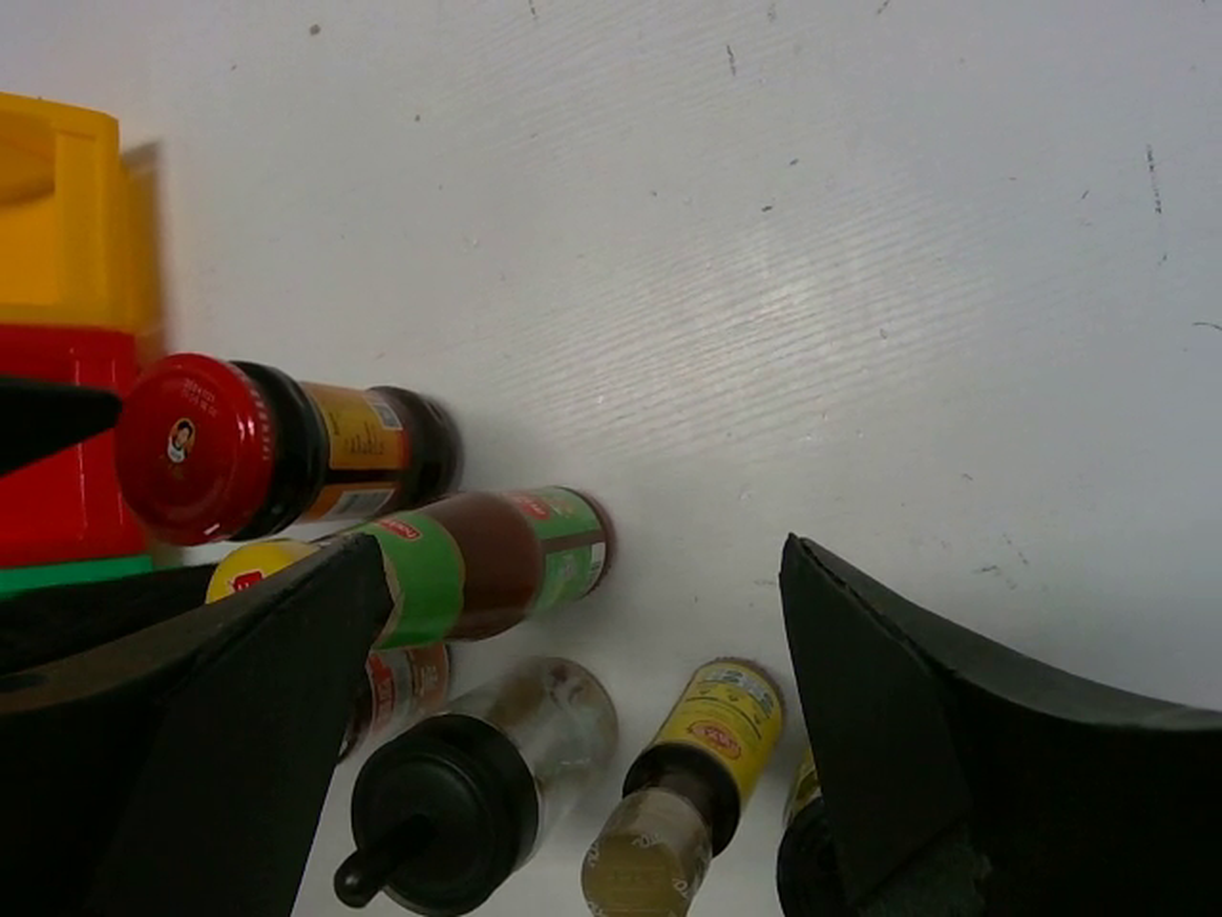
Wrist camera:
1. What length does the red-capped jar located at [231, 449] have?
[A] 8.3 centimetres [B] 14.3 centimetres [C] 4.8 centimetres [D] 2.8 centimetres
B
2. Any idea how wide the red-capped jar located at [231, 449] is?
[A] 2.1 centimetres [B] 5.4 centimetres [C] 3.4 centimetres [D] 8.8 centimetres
B
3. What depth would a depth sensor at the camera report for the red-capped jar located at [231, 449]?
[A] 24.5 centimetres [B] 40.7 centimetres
A
